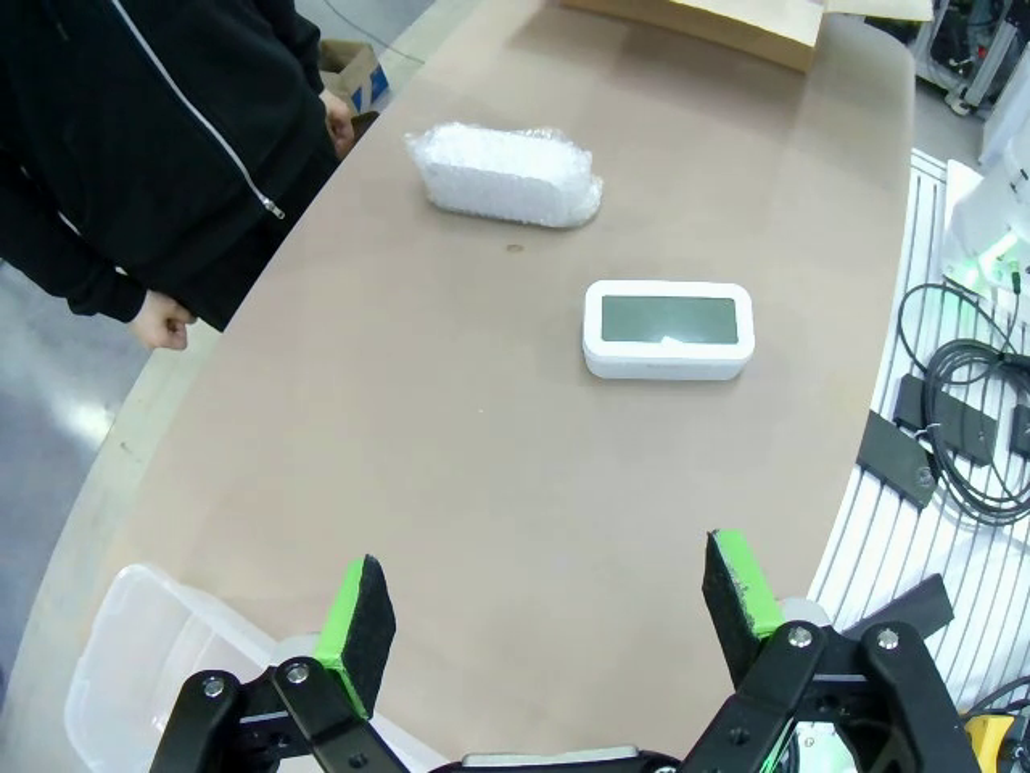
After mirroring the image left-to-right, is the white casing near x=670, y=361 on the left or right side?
Left.
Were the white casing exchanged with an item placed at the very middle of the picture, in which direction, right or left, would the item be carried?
Right.
